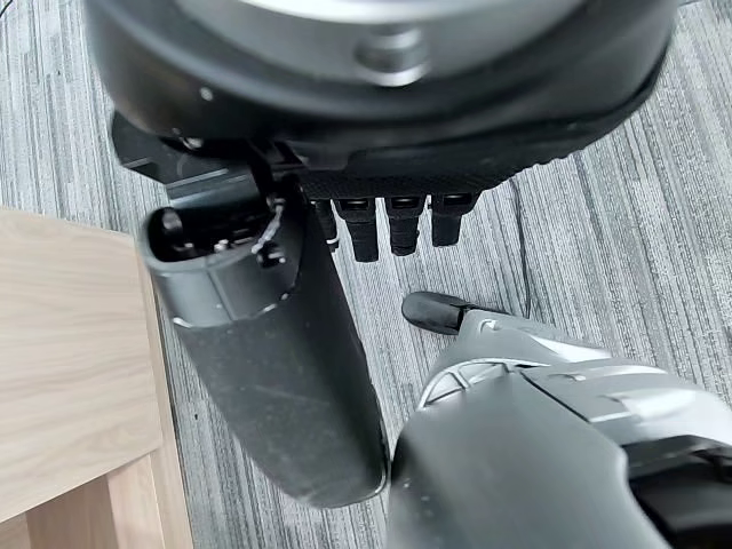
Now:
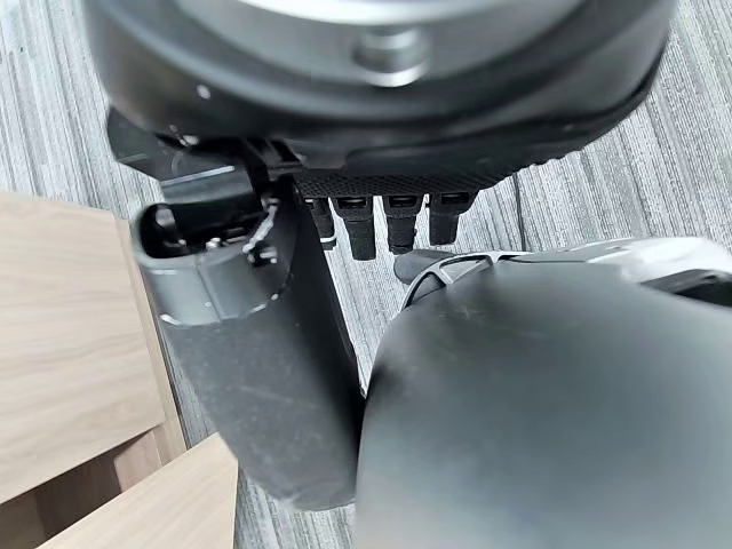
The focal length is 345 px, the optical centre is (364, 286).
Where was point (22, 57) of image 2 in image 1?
[58, 80]
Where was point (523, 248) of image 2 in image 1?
[528, 296]
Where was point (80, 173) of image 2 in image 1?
[104, 194]
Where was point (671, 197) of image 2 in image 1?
[679, 260]
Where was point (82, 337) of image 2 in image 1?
[91, 359]
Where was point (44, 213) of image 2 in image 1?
[67, 235]
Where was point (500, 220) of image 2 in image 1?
[508, 270]
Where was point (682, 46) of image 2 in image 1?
[694, 115]
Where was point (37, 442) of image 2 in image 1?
[38, 463]
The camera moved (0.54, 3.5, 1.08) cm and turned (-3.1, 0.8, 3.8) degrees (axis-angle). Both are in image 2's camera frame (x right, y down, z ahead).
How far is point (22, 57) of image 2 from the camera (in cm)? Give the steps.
Match in image 1: (58, 80)
Lens distortion: too large to triangulate
Depth: about 75.0 cm
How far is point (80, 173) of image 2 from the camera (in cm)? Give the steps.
Match in image 1: (104, 194)
Lens distortion: small
Corrected for the turn = (104, 194) rotated by (3.1, -0.8, -3.8) degrees = (86, 191)
Disparity in y = 191 - 173 = 18 px
Pixels from centre = 191 - 286 = -95 px
Depth = (focal length * move down - pixels from centre * move ahead) / disparity = (345 * 3.5 - (-95) * 1.08) / 18 = (1207.5 - (-102.6)) / 18 = 1310.1 / 18 = 72.8 cm
